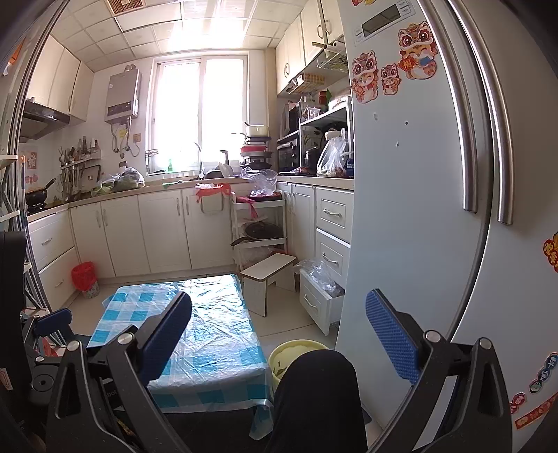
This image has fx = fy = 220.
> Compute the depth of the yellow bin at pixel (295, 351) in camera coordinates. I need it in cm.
69.0 cm
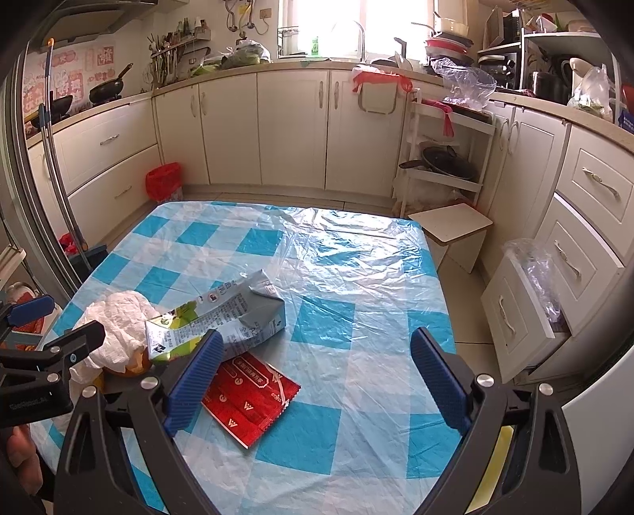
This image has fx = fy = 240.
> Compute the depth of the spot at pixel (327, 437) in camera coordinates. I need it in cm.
14.9 cm
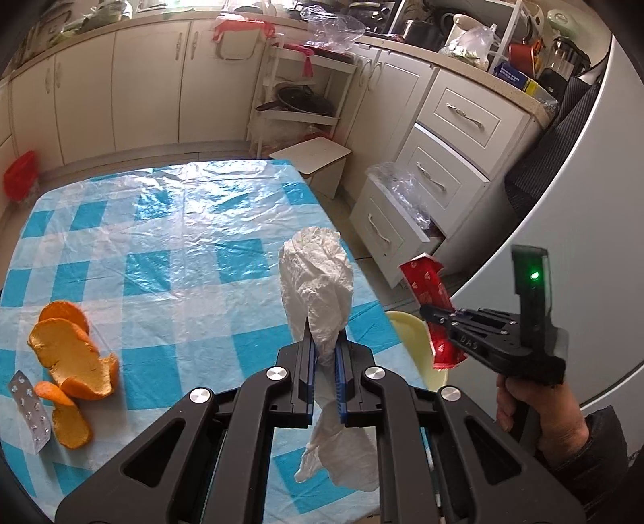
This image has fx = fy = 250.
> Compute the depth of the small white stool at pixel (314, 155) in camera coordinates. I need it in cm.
86.5 cm
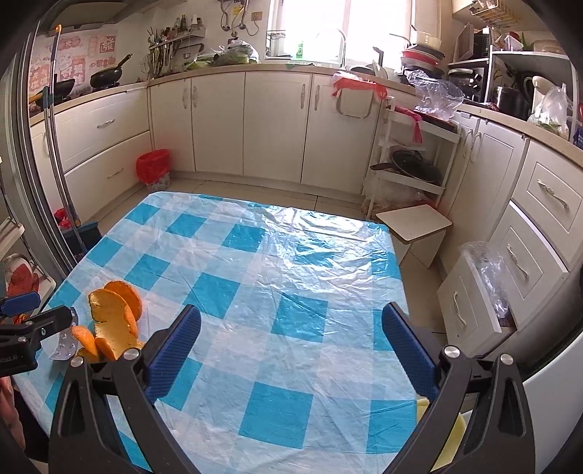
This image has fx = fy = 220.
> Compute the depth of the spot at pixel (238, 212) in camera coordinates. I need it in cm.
39.0 cm
